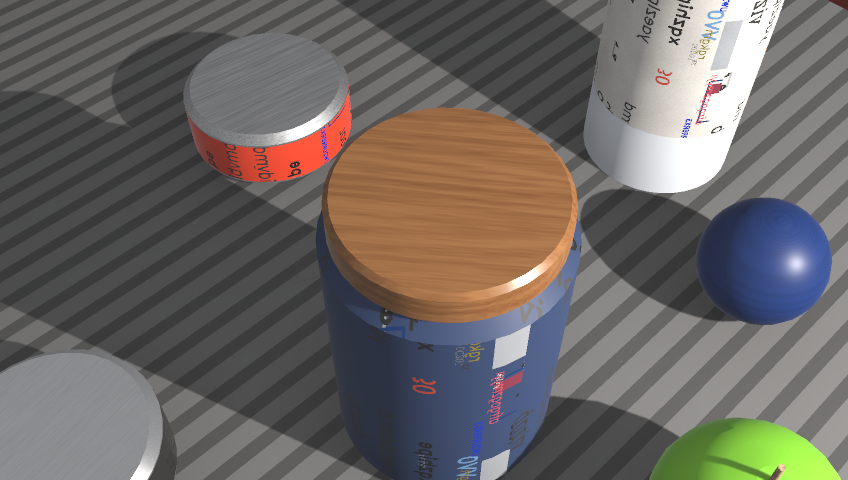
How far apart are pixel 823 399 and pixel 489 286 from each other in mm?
208

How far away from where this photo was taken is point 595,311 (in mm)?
426

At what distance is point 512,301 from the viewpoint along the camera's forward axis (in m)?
0.274

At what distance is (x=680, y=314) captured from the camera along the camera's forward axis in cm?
42.5

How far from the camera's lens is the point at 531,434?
36.2cm

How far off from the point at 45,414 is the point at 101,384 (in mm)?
23

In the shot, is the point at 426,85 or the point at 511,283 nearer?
the point at 511,283

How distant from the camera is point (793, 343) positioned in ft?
1.361

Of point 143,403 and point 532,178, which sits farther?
point 143,403

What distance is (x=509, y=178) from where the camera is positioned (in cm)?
29.4

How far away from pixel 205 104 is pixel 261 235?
0.238ft

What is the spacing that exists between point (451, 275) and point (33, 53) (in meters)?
0.378

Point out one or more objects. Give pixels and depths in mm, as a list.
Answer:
- can (268, 107): 460 mm
- ball (763, 261): 381 mm

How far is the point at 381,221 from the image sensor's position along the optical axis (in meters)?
0.283

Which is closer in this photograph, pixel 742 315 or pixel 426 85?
pixel 742 315

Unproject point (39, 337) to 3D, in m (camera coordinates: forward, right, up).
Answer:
(0.417, -0.175, -0.044)

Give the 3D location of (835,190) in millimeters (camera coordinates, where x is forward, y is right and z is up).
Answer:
(472, 212, 25)

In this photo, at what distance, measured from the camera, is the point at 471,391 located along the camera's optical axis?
303mm
